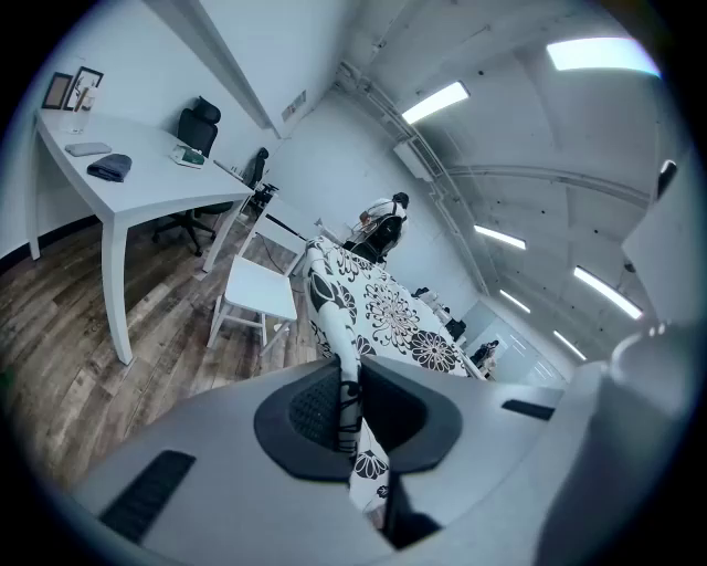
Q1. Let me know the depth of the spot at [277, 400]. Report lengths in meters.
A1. 0.057 meters

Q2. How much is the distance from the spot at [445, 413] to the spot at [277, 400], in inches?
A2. 2.6 inches

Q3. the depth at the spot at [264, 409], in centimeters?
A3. 5.1 centimeters

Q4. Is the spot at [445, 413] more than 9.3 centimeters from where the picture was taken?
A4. no

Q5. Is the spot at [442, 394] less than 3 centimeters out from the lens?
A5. no

